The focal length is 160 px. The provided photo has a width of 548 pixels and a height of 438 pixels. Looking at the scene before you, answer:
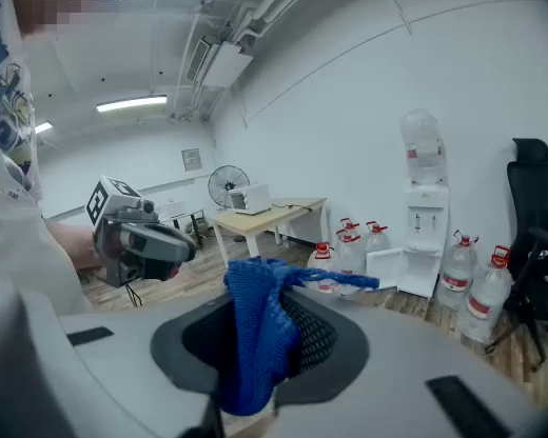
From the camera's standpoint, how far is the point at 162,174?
3.493 m

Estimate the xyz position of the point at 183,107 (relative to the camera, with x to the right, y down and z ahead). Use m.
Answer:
(-2.268, -2.789, 3.124)

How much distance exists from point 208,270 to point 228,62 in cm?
313.5

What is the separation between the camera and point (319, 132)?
5.292 ft

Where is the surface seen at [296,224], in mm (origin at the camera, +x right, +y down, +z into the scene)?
(355, 92, 2481)

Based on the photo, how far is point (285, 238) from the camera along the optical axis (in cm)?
273.2

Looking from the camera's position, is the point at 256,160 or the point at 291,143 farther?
the point at 256,160

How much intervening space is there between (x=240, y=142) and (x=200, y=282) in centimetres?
262.1

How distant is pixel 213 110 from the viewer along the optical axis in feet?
11.344

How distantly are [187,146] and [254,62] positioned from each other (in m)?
2.845

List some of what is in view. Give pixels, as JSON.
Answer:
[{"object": "blue cloth", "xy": [257, 336]}]

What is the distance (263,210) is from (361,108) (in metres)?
1.363

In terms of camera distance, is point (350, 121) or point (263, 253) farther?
point (263, 253)

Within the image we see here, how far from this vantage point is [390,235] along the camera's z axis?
136.0 cm

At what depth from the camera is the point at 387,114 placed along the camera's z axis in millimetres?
1031

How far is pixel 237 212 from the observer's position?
1736 millimetres

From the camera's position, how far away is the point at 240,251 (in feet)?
8.724

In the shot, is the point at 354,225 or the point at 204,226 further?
the point at 204,226
